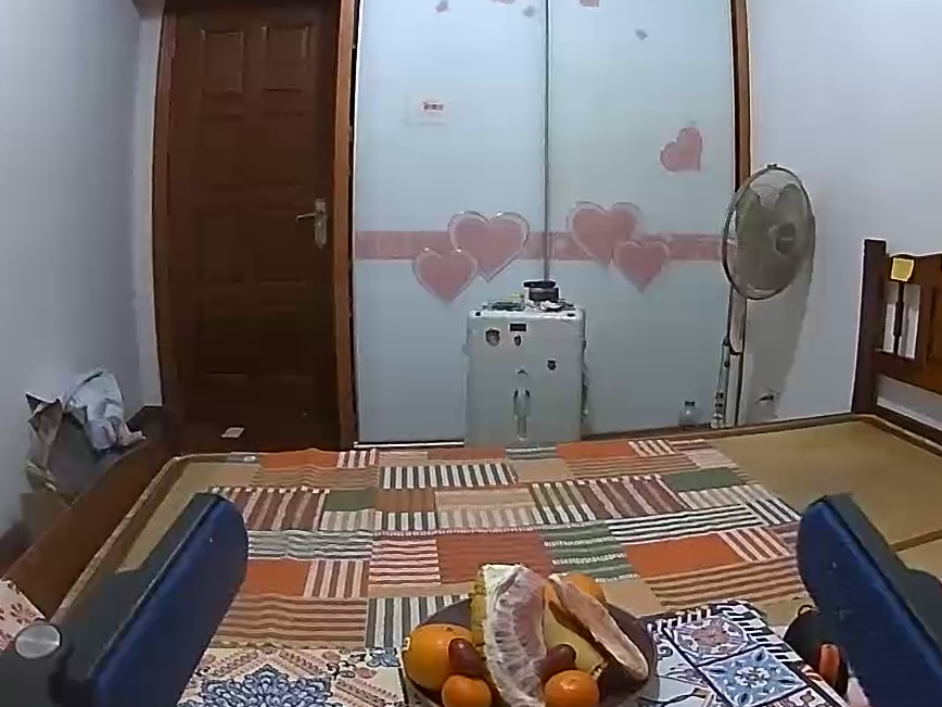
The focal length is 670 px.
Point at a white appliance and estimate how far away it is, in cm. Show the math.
Pixel: (525, 356)
Opposite edges: (466, 375), (582, 376)
Size in the image = sqrt((582 - 466)^2 + (376 - 375)^2) = 116 px
Real size: about 36.0 cm
Depth = focal length * real size / size in the image = 670 * 36.0 / 116 = 207.9 cm
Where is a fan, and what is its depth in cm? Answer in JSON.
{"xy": [767, 229], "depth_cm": 199.4}
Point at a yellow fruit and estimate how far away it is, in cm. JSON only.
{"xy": [429, 645], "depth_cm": 42.7}
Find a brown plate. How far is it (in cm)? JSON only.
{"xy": [616, 694], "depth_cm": 42.4}
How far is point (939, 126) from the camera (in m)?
1.492
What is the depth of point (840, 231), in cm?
198.0
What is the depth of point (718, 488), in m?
1.331
